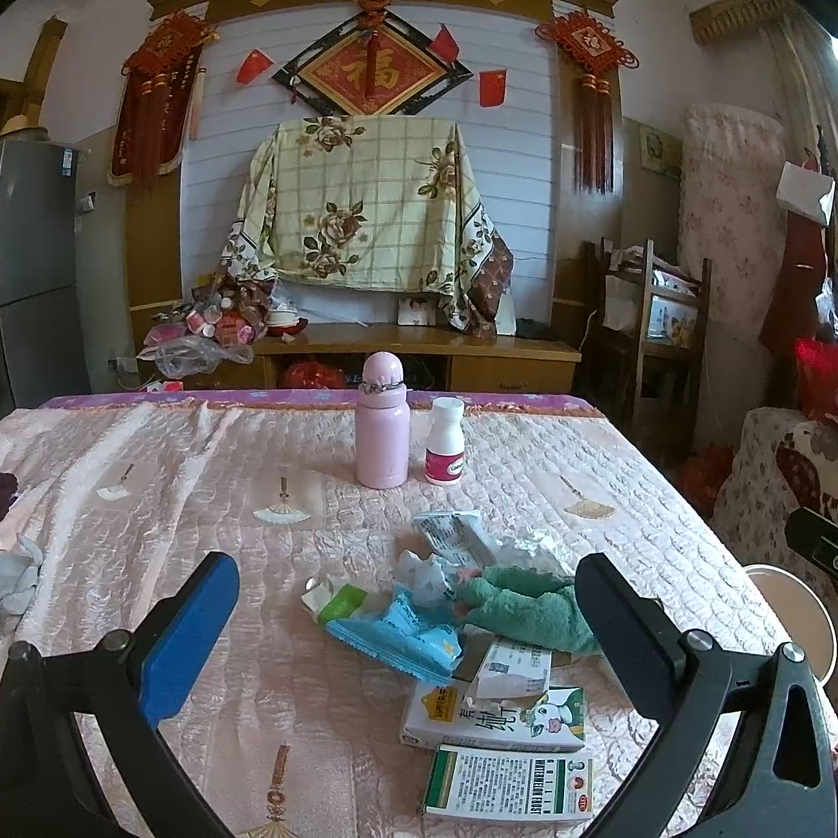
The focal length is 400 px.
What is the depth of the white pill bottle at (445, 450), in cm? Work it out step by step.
Physical size ≈ 11.0 cm
Endpoints: (445, 397), (445, 483)
Size in the image = 483 - 397 = 86 px
Distance from the camera = focal length · physical size / size in the image = 400 · 11.0 / 86 = 51.2 cm
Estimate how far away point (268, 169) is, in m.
1.244
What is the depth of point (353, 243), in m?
1.449
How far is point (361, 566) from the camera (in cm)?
37.6
